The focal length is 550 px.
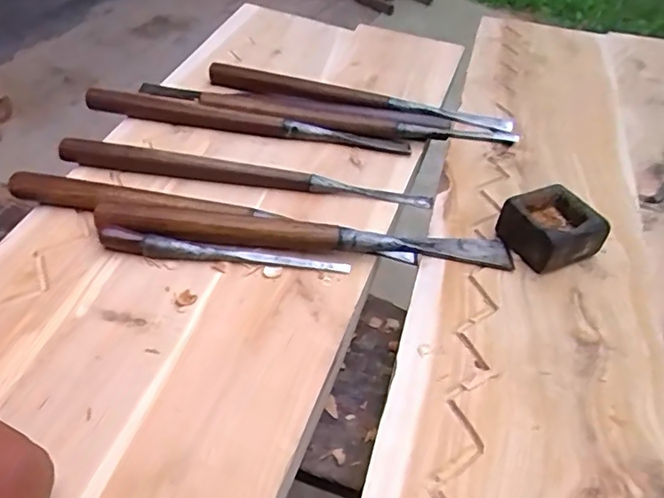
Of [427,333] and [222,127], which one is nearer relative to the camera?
[427,333]

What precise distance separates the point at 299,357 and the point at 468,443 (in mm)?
94

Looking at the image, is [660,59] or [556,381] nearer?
[556,381]

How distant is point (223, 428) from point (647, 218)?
32.0 centimetres

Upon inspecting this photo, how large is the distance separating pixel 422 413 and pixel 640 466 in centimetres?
9.9

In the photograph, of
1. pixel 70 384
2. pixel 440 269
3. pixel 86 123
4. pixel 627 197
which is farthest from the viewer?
pixel 86 123

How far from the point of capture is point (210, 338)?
0.971ft

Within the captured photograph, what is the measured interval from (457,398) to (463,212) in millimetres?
151

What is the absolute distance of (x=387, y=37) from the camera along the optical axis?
0.632 meters

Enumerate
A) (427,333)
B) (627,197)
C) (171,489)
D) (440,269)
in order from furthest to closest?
1. (627,197)
2. (440,269)
3. (427,333)
4. (171,489)

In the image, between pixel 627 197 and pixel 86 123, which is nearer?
pixel 627 197

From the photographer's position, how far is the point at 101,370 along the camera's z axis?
0.270 meters

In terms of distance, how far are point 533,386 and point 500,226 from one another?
11.5cm

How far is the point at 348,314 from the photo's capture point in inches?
12.39

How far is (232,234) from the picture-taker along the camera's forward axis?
0.332m

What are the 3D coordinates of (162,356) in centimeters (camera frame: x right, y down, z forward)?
(-8.6, 5.4, 28.1)

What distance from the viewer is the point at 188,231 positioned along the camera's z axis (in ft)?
1.086

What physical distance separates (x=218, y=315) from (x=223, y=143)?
176mm

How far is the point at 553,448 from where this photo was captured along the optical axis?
252 millimetres

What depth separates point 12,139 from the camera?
4.916 ft

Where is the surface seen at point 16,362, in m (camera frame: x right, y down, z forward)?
(-0.152, 0.055, 0.267)

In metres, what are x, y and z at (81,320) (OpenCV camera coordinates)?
(-0.132, 0.038, 0.291)

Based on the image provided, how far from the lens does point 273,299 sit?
31.9 cm
